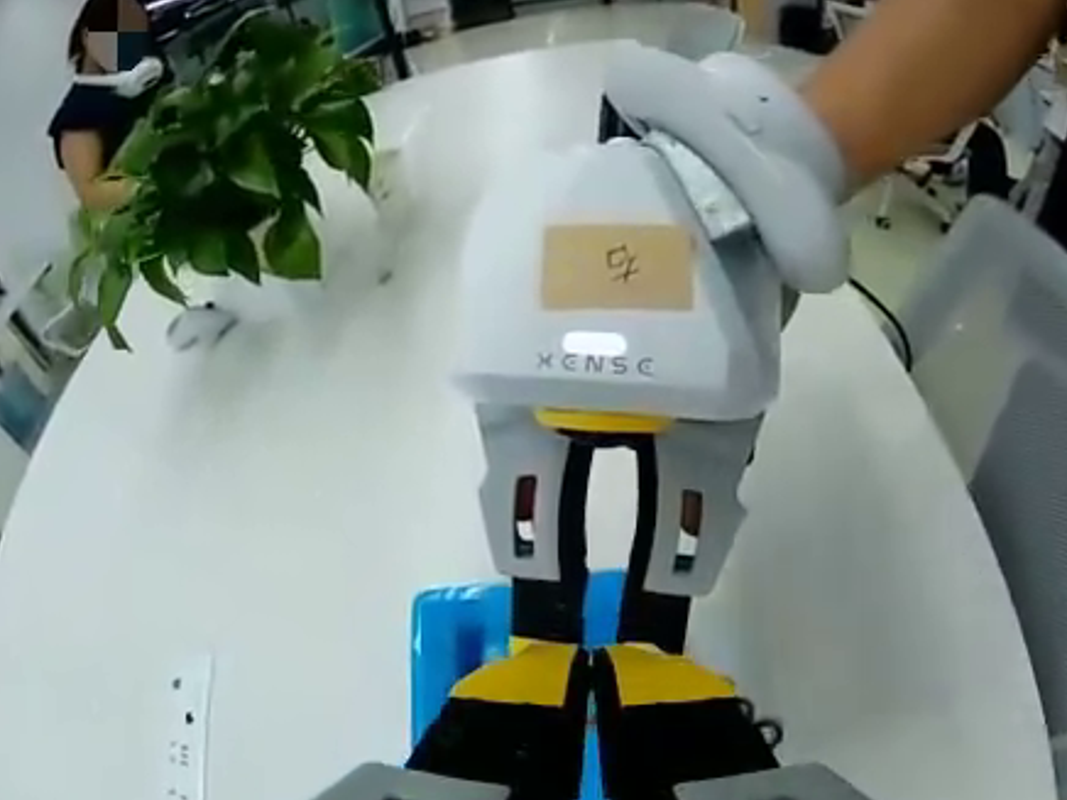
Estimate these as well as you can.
Of the two, the tan sticker and the potted plant, which is closest to the camera? Answer: the tan sticker
